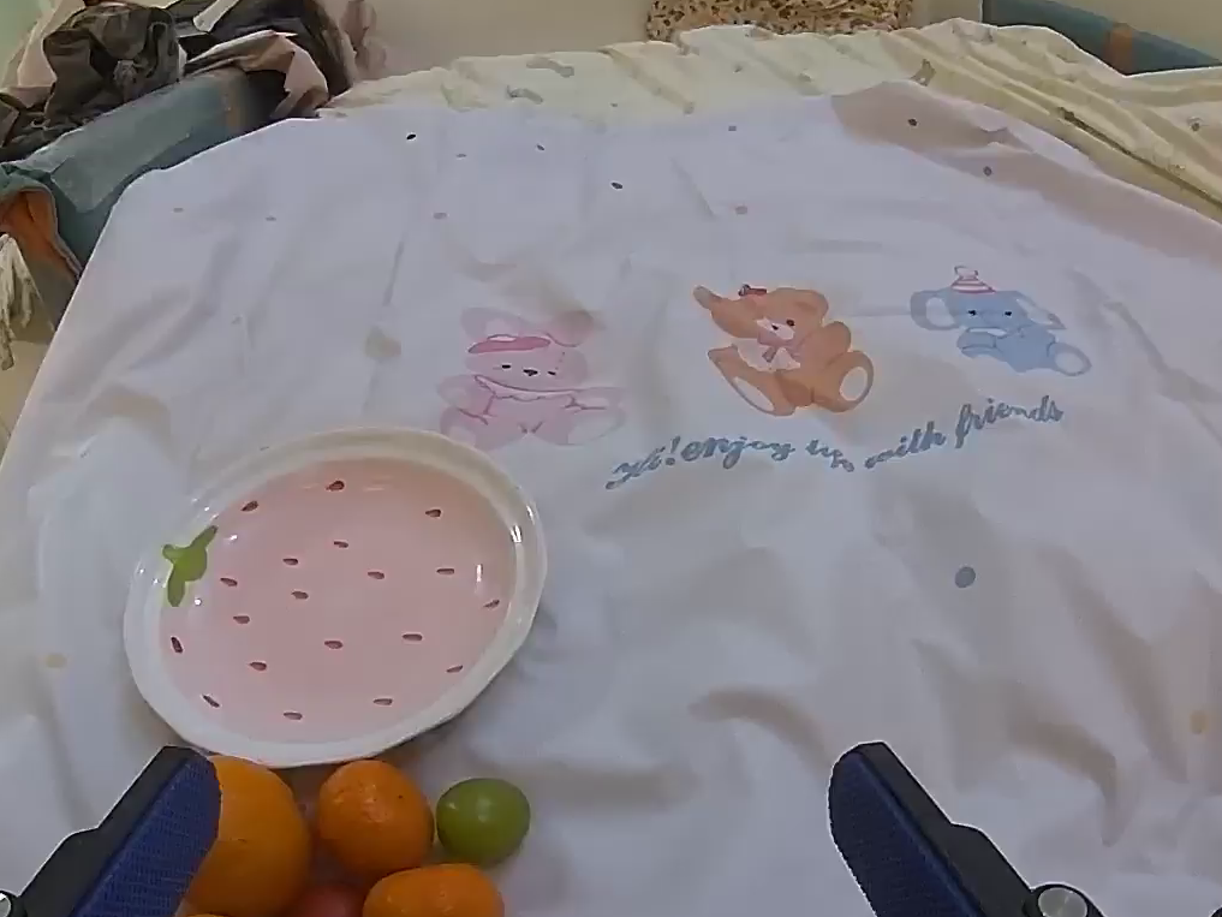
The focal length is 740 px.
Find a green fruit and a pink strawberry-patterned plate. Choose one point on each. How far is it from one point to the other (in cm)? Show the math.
Green fruit: pixel (484, 813), depth ≈ 24.2 cm
Pink strawberry-patterned plate: pixel (351, 584), depth ≈ 35.3 cm
Gap in the image plane ≈ 10.1 cm
Depth gap = 35.3 - 24.2 = 11.1 cm
Straight-line distance = √(gap in the image plane² + depth gap²) = √(10.1² + 11.1²) = 15.0 cm
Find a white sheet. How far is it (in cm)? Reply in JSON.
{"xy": [1132, 709], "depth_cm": 21.7}
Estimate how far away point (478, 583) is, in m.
0.34
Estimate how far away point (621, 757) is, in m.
0.26
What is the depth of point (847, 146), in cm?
65.9
